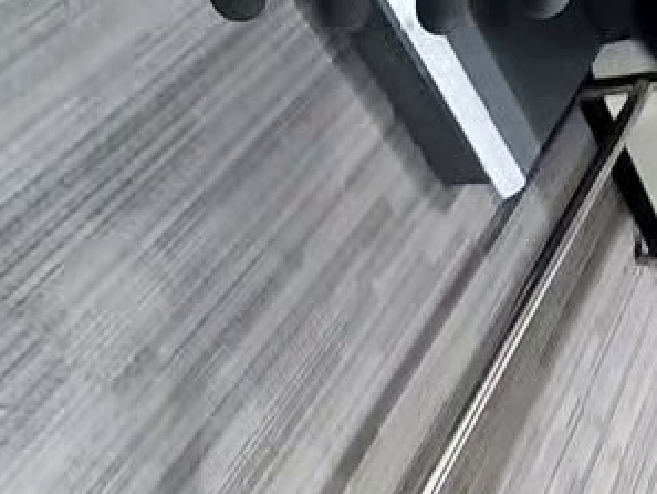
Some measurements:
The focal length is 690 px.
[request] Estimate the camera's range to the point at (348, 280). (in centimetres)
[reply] 88.9 cm
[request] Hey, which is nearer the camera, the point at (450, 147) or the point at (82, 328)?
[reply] The point at (82, 328)
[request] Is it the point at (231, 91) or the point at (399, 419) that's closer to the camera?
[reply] The point at (231, 91)
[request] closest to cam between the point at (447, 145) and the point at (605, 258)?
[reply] The point at (447, 145)
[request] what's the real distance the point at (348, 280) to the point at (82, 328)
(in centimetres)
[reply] 31.3 cm
